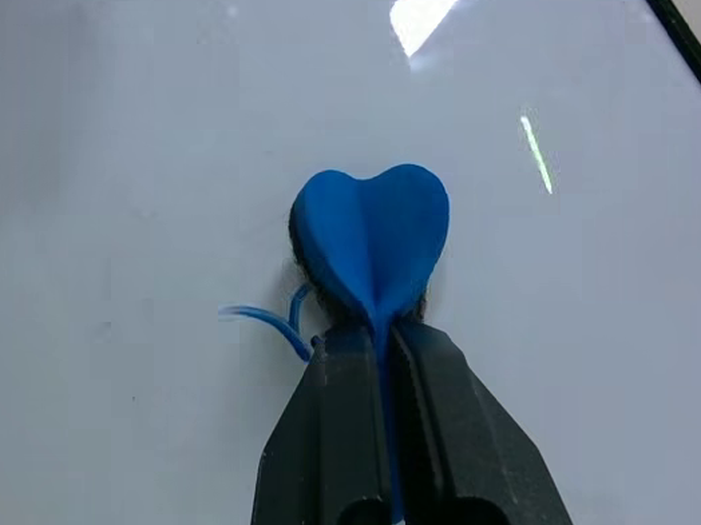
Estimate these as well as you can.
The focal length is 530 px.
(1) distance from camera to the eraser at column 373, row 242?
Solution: 0.109 meters.
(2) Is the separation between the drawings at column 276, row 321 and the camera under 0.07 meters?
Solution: no
